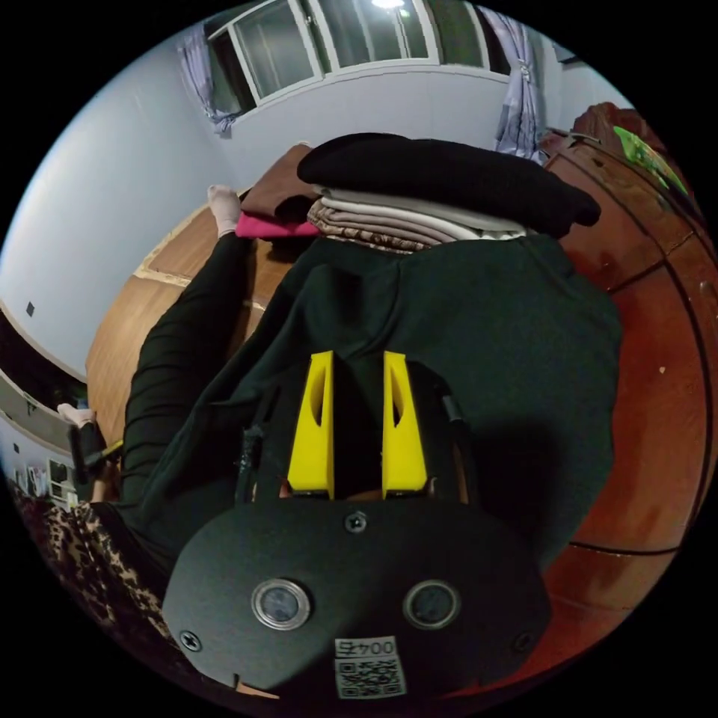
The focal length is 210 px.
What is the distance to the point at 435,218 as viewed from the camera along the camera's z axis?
0.177 m

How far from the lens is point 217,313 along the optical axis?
1.056 feet

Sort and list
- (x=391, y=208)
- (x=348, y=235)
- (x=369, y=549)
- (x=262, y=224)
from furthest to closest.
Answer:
(x=262, y=224), (x=348, y=235), (x=391, y=208), (x=369, y=549)

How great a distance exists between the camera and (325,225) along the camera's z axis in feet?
0.897

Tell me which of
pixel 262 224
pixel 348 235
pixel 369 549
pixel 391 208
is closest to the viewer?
pixel 369 549

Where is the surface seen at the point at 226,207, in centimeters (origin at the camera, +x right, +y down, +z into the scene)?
(-41.3, -48.3, 45.3)

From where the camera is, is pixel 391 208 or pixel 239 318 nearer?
pixel 391 208

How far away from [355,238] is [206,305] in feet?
0.914

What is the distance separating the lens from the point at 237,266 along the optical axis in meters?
0.400

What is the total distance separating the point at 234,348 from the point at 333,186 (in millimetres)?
329

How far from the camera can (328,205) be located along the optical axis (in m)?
0.246

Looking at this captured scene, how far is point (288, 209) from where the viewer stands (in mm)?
294

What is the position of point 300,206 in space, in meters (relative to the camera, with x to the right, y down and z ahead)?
(-0.106, -0.276, 0.293)

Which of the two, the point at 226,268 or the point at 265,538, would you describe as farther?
the point at 226,268

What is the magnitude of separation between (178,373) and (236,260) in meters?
0.306

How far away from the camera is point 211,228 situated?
2.328 ft

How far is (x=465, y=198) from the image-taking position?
0.138 metres

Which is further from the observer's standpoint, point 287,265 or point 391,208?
point 287,265

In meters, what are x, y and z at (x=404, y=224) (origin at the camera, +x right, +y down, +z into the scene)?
(0.049, -0.158, 0.201)

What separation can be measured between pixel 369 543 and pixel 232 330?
0.441 m

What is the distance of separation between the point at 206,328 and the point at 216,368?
70mm

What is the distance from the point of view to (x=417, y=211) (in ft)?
0.599

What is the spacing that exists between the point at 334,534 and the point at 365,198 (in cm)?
29.4
